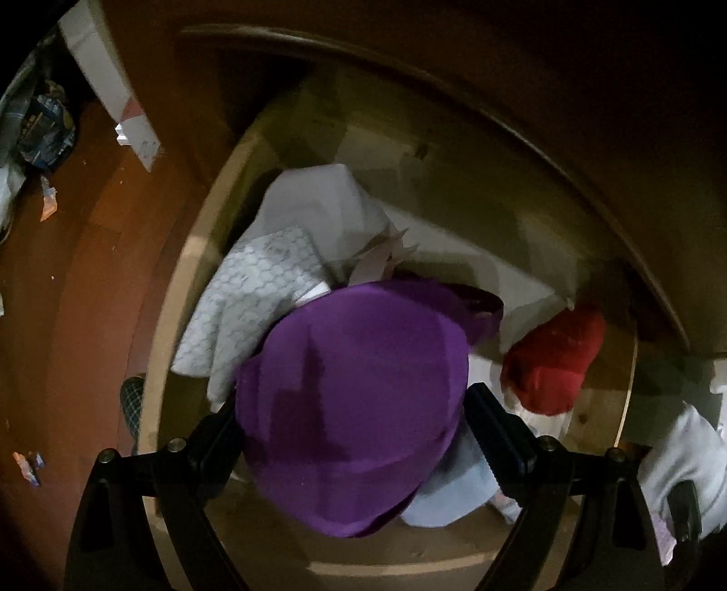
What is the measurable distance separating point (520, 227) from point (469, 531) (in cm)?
27.1

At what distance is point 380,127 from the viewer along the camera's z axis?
0.18 m

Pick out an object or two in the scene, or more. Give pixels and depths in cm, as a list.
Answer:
- red rolled garment (555,359): 17.2 cm
- white patterned cloth (259,287): 9.9 cm
- open drawer (191,291): 9.7 cm
- purple rolled garment (355,405): 9.1 cm

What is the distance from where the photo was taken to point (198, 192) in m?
0.14

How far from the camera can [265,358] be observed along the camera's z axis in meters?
0.10

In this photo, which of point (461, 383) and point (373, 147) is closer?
point (461, 383)

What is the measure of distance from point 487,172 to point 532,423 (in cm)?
23.1

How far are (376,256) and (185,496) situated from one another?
4.44 inches

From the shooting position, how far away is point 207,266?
105 millimetres

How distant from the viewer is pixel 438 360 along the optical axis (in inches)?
3.89

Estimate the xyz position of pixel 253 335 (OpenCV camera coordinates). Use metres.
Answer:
(-0.041, 0.010, 0.099)

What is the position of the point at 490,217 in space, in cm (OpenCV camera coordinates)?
(11.1, -8.0, 21.8)

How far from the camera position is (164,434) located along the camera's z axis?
0.09 metres

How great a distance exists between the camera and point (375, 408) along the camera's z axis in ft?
0.30

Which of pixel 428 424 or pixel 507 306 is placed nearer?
pixel 428 424

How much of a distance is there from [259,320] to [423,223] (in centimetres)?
14.8

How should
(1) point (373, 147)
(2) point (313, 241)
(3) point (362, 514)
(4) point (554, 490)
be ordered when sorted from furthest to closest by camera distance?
(1) point (373, 147)
(2) point (313, 241)
(3) point (362, 514)
(4) point (554, 490)

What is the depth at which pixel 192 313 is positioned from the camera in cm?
10.3
